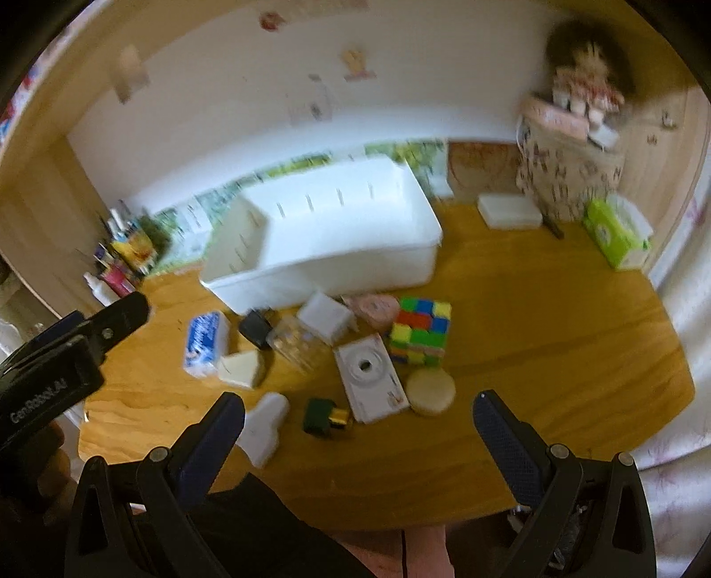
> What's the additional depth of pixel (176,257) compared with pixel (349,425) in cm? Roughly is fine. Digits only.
28
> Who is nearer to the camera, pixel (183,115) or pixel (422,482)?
pixel (422,482)
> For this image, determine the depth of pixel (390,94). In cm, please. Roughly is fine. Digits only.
35
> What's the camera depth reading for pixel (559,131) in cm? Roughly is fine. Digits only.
30
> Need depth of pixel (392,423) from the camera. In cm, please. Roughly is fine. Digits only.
32
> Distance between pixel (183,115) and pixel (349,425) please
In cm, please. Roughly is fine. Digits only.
58
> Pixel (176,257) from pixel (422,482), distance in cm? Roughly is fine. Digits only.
73
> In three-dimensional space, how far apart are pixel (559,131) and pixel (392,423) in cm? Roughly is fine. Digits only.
54
